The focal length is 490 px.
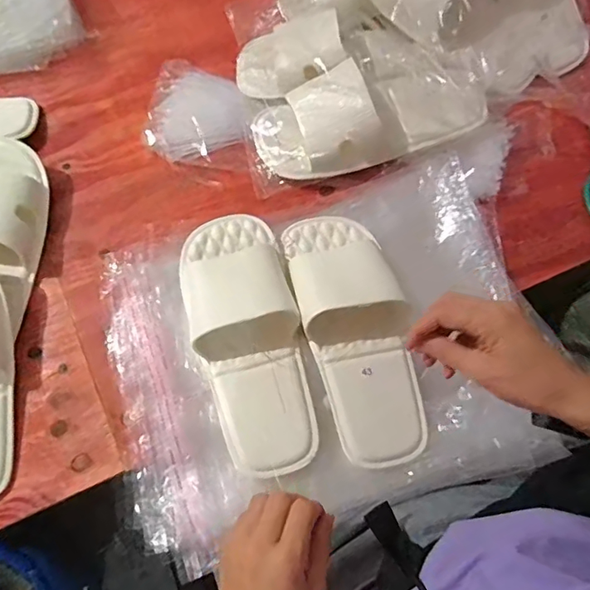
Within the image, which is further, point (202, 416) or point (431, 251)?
point (431, 251)

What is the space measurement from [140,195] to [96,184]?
0.06 metres

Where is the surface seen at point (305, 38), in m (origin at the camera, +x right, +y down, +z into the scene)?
(0.012, -0.305, 0.605)

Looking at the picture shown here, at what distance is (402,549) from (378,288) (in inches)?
9.37

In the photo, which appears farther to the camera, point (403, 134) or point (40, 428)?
point (403, 134)

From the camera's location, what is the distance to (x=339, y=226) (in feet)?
1.85

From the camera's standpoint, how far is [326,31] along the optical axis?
596mm

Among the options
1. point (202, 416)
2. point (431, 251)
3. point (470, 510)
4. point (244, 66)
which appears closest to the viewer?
point (470, 510)

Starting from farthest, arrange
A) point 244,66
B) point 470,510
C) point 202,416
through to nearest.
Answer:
point 244,66 > point 202,416 > point 470,510

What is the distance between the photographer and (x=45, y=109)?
25.12 inches

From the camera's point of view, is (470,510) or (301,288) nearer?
(470,510)

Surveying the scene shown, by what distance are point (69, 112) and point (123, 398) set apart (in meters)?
0.39

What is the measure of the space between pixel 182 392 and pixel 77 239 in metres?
0.24

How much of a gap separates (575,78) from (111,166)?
24.27 inches

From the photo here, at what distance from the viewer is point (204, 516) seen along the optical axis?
0.44 m

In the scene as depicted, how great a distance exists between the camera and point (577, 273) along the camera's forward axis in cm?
59.5

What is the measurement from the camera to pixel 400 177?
0.57m

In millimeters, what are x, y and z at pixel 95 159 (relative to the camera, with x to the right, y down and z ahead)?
(-252, -169, 616)

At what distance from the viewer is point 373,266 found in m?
0.51

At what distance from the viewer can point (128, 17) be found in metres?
0.72

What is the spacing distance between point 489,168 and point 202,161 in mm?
337

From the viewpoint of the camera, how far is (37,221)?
0.56 m

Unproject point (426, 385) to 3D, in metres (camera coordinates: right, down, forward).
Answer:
(0.135, 0.093, 0.500)
